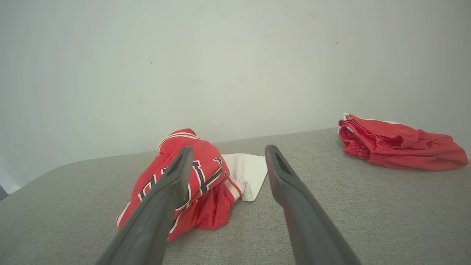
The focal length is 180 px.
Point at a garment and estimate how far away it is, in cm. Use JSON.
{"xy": [237, 173], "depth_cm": 33.5}
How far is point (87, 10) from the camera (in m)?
0.547
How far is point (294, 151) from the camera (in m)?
0.380
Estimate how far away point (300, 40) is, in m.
0.535
